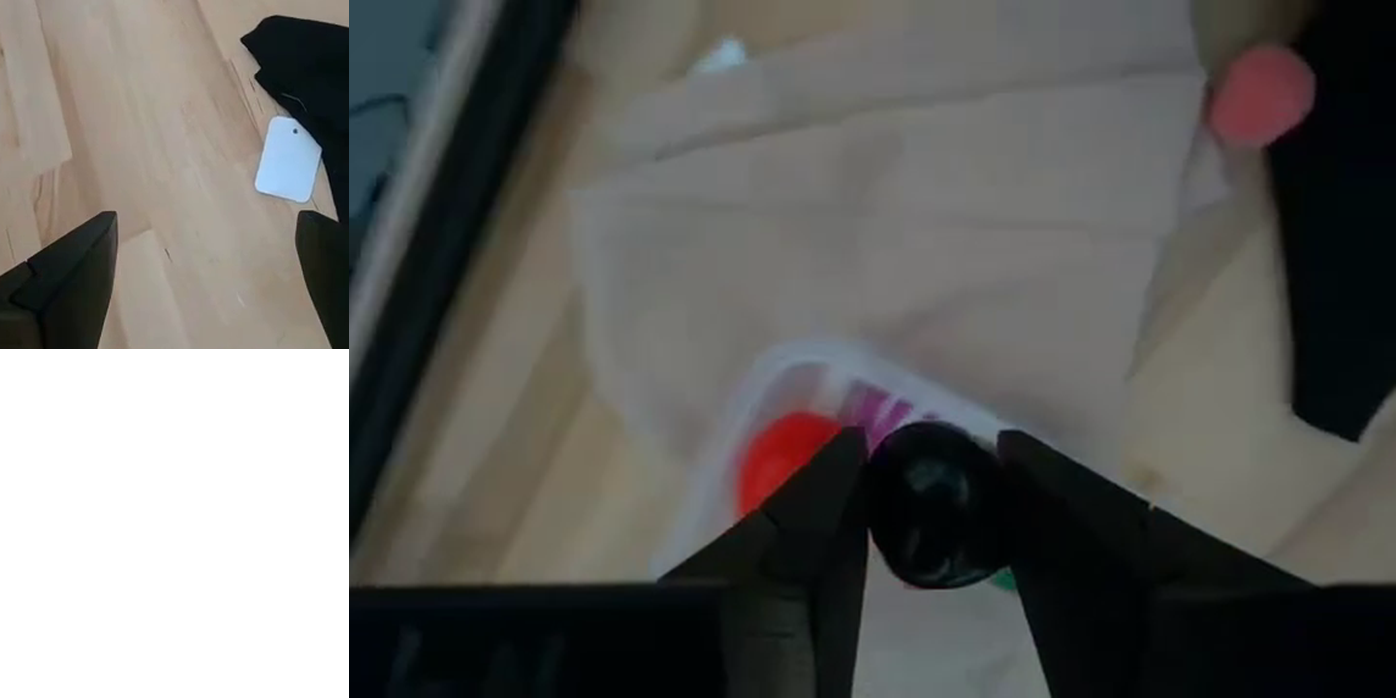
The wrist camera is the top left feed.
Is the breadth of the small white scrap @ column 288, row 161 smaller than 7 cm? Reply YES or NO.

YES

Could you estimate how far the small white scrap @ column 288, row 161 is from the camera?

25.5 cm

